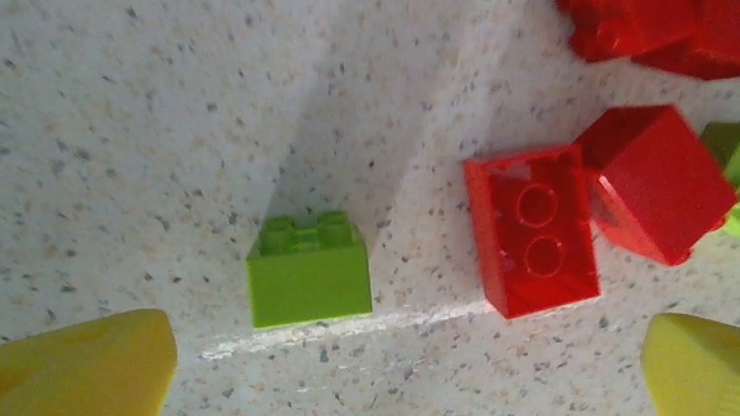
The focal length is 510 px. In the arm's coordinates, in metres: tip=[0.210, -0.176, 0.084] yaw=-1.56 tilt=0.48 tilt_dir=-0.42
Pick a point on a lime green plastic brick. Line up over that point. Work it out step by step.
Lime green plastic brick: at (305, 273)
Spot straight below the gripper: (373, 275)
Error right in the image ≈ -0.017 m
Error up in the image ≈ 0.001 m
Image right, in the arm's axes = (cos(yaw), sin(yaw)) = (cos(-1.56), sin(-1.56)) = (0.011, -1.000)
Image up, in the arm's axes = (-sin(yaw), cos(yaw)) = (1.000, 0.011)
Move = error right * image right + error up * image up = -0.017 * (0.011, -1.000) + 0.001 * (1.000, 0.011) = (0.001, 0.017) m
Target = tip + move = (0.210, -0.176) + (0.001, 0.017) = (0.211, -0.159) m
Distance to move = sqrt(0.001^2 + 0.017^2) = 0.017 m
Lined up to begin with (within 0.02 m)? 0.017 < 0.02, so yes
